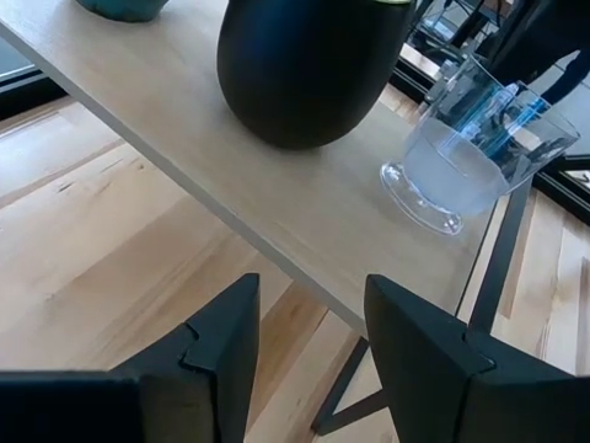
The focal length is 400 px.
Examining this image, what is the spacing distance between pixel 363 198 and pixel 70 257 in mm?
240

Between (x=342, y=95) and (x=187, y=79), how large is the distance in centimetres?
11.6

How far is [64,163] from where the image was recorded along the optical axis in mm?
371

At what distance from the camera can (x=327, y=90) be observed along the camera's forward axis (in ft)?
0.707

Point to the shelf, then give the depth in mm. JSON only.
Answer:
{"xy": [293, 203], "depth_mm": 239}

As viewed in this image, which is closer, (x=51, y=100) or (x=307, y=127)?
(x=307, y=127)

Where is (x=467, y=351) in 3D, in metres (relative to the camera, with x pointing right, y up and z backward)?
(0.028, -0.021, -0.065)

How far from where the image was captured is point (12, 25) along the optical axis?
241 mm

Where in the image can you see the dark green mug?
(125, 7)

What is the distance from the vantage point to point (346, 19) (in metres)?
0.188

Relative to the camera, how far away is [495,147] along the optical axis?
0.802 feet

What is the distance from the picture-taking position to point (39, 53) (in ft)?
0.772

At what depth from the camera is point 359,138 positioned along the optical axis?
304mm

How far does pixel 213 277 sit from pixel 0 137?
0.240 m

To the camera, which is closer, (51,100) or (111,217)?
(111,217)

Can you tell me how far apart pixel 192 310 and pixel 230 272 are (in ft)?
0.170

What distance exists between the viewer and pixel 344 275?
0.223m

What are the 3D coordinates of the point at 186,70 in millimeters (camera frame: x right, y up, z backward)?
(-76, 106, -277)

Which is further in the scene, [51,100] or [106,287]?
[51,100]
